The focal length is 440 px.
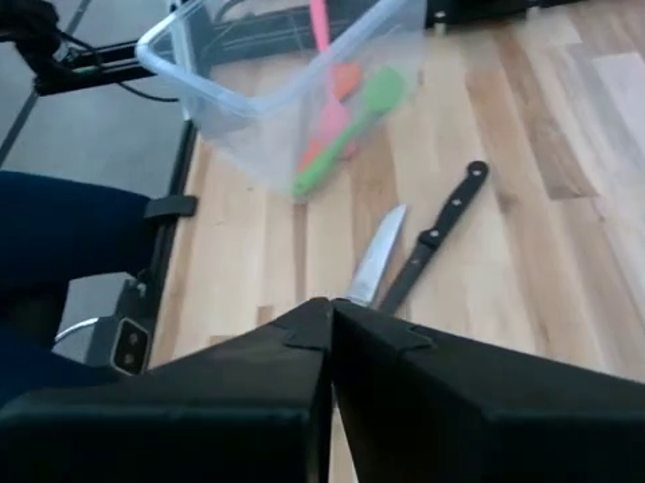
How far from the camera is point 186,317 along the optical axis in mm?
400

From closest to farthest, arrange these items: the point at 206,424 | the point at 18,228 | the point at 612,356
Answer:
the point at 206,424 < the point at 612,356 < the point at 18,228

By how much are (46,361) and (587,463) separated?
60.2 centimetres

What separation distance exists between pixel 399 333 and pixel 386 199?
14.53 inches

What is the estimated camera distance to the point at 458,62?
0.532 metres

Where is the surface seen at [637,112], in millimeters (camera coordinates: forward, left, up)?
(451, -308, 127)

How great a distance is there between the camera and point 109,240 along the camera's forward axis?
626mm

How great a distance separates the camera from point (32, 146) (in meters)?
1.981

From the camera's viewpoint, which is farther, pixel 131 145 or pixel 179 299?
pixel 131 145

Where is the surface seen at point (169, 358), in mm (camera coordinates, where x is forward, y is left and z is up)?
(379, 136, -105)

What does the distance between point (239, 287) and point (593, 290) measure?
296mm

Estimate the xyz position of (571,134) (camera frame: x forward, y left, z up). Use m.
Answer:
(0.449, -0.245, 0.106)

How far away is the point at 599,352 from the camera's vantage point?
0.335 m

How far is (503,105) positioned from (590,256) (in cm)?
19.5

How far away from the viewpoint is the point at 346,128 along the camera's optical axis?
1.418 ft

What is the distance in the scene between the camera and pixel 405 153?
1.536 ft

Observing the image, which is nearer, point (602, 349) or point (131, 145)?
point (602, 349)

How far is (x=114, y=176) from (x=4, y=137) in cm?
82.1

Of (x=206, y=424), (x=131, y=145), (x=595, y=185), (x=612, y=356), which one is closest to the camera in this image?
(x=206, y=424)

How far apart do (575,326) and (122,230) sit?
571 mm

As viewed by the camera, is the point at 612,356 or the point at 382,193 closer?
the point at 612,356

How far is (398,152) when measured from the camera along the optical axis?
0.471 meters

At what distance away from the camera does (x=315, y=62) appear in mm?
336
